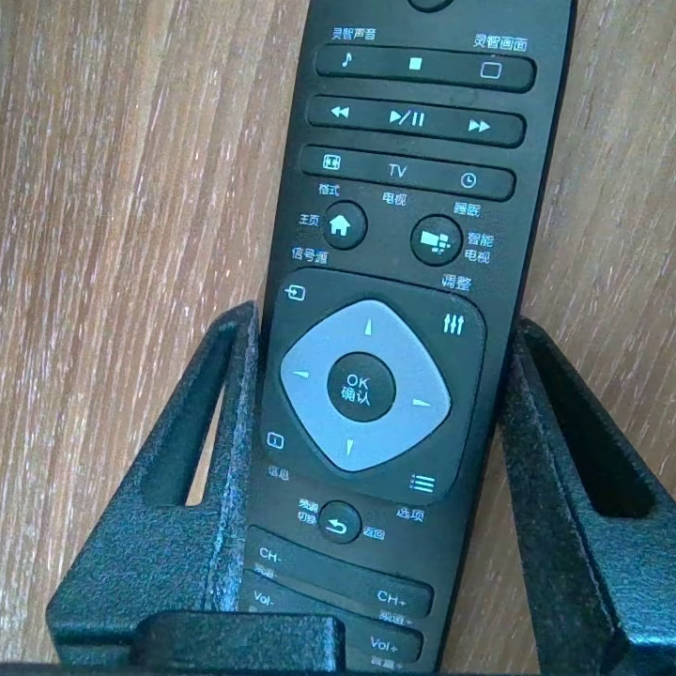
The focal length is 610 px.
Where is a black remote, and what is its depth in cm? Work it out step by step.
Pixel: (415, 168)
Edges: (264, 302), (507, 342)
Apparent span = √((507 − 264)² + (342 − 302)²) = 246 px
Physical span ≈ 4.7 cm
Distance from the camera = focal length × physical span ÷ apparent span = 610 × 4.7 ÷ 246 = 11.7 cm
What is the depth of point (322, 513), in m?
0.12
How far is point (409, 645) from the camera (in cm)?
12.1
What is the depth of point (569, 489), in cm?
8.1
